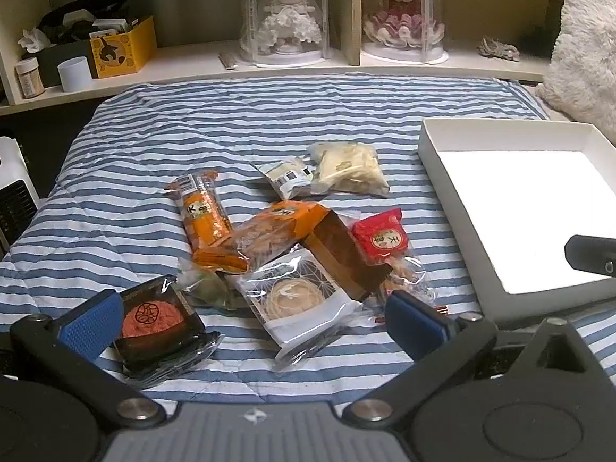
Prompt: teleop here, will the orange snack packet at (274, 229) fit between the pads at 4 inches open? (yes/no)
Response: yes

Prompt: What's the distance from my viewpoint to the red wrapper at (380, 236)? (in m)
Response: 0.363 meters

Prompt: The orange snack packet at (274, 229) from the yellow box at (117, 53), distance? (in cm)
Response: 58.4 centimeters

